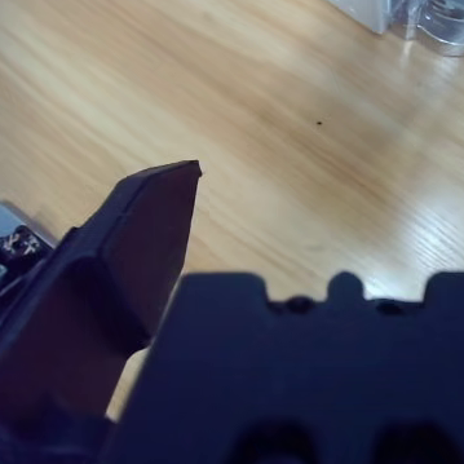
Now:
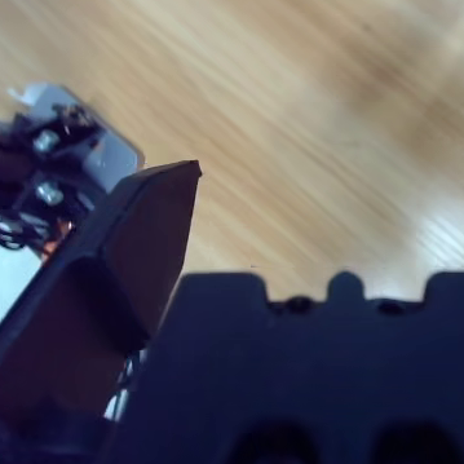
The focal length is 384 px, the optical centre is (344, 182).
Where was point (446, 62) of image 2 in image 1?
[406, 159]
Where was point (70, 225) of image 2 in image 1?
hidden
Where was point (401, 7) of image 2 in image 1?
[354, 101]
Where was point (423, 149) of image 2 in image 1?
[389, 250]
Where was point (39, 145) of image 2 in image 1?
out of view
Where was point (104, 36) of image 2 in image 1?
[42, 145]
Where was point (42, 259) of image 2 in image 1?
hidden
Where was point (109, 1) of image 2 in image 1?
[43, 107]
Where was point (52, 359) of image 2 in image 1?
on the gripper
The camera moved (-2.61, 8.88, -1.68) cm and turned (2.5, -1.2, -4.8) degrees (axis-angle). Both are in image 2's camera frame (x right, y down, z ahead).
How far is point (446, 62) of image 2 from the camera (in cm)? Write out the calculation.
Same point in image 1: (406, 159)
Lens distortion: small
Corrected for the turn = (406, 159) rotated by (-2.5, 1.2, 4.8) degrees = (415, 181)
Parallax in y = 181 − 62 = 119 px
Pixels from centre = 181 − 182 = -1 px
Depth = (focal length × move down − pixels from centre × move ahead) / parallax = (384 × 8.88 − (-1) × (-1.68)) / 119 = (3409.92 − 1.68) / 119 = 3408.24 / 119 = 28.6 cm
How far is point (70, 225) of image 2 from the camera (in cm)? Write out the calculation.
Same point in image 1: hidden, so can't triangulate
Depth ≈ 30.6 cm
